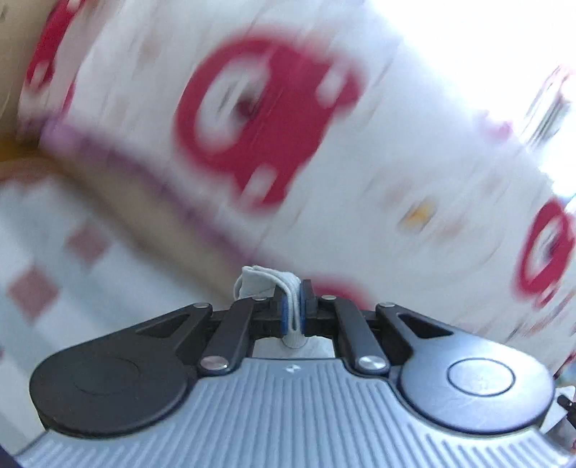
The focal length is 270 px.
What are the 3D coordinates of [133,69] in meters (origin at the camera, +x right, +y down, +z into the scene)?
(-0.218, -0.209, 0.279)

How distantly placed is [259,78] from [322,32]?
10.1cm

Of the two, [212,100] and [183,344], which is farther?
[212,100]

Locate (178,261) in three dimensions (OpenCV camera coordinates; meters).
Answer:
(-0.201, 0.069, 0.440)

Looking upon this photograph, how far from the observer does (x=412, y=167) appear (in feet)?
1.07

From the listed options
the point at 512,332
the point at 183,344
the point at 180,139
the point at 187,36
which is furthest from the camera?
the point at 512,332

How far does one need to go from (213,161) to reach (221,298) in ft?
0.80

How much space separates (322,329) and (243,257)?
320mm

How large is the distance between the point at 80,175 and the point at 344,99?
48.9 centimetres

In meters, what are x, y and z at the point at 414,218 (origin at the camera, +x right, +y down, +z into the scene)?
(0.167, -0.005, 0.350)

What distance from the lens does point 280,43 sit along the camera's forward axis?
281 millimetres

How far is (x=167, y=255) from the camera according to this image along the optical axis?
1.440 feet

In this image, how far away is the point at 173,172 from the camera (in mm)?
366

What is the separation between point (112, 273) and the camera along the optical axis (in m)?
0.35

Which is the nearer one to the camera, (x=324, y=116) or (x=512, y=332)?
(x=324, y=116)

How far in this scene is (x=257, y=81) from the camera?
30.1 cm

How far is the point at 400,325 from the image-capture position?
0.08 m

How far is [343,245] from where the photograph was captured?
0.38 meters

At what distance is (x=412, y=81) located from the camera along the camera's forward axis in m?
0.30

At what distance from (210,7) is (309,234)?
0.34 metres

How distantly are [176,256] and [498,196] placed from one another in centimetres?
53.7

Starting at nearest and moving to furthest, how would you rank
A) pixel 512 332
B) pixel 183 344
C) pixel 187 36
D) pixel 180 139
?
pixel 183 344 < pixel 187 36 < pixel 180 139 < pixel 512 332

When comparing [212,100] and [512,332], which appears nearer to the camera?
[212,100]
